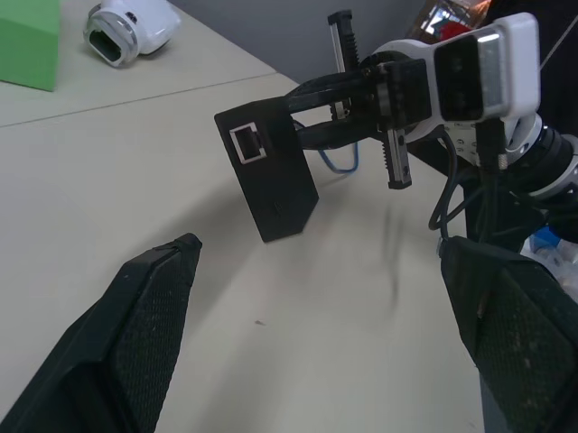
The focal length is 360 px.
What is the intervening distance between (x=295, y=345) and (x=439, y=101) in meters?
0.168

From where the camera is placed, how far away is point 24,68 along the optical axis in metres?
0.282

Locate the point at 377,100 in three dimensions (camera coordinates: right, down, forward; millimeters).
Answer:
(49, -66, 197)

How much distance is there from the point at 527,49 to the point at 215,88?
384mm

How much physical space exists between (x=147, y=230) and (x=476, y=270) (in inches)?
8.26

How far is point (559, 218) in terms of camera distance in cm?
32.3

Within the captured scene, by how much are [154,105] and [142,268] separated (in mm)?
333

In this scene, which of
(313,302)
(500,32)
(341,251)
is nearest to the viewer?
(500,32)

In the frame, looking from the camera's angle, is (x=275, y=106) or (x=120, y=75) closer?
(x=275, y=106)

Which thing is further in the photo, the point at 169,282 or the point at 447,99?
the point at 447,99

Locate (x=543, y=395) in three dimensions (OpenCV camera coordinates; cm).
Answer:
(4.4, 3.1, 6.1)

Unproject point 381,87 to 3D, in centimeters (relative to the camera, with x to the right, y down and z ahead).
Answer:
(5.0, -7.2, 19.2)

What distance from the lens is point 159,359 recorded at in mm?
73

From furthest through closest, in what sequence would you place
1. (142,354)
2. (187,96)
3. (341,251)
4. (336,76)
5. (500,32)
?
(187,96) → (341,251) → (336,76) → (500,32) → (142,354)

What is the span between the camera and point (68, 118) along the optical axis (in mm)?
286

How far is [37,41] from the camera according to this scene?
0.274 meters

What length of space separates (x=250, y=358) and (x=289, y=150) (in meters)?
0.124

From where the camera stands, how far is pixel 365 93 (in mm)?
200

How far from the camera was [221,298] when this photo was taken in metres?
0.227

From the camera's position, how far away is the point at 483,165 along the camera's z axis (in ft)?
0.705

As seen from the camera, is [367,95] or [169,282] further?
[367,95]

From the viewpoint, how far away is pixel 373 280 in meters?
0.316

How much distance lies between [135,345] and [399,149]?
7.15 inches
